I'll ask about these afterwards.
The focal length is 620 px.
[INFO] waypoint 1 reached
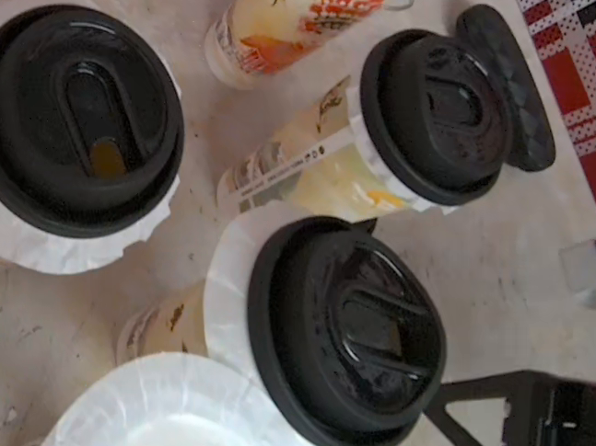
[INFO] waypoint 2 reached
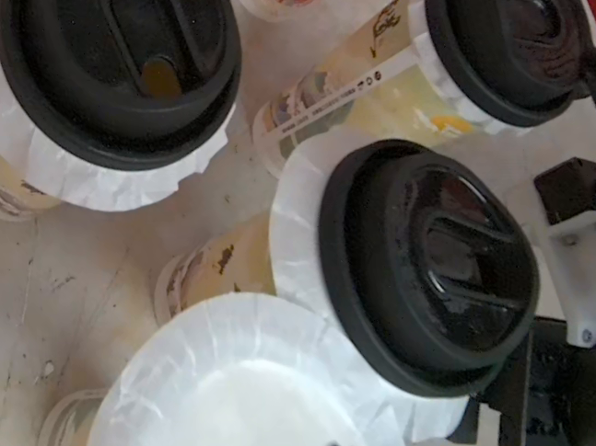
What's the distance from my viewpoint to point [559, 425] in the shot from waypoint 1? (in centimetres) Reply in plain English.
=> Point [559, 425] in the shot from waypoint 1 sits about 38.1 centimeters away.
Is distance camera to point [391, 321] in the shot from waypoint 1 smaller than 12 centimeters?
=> no
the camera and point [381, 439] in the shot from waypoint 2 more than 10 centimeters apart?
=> yes
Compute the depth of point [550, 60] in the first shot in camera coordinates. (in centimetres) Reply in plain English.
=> It's roughly 85.8 centimeters from the lens.
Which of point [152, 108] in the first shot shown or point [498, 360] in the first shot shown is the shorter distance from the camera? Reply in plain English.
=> Point [152, 108] in the first shot shown, it seems.
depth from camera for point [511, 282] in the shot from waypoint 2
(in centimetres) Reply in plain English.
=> Estimated at 26.5 centimeters.
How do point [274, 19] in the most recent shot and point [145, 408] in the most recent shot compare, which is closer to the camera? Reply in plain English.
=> Point [145, 408] in the most recent shot is the nearer one.
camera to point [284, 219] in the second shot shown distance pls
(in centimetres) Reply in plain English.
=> Point [284, 219] in the second shot shown sits about 23.6 centimeters away.
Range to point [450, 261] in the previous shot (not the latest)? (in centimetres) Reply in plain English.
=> About 60.6 centimeters from the camera.
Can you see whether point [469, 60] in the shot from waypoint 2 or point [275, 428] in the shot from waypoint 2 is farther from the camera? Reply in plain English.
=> Point [469, 60] in the shot from waypoint 2, I'd say.
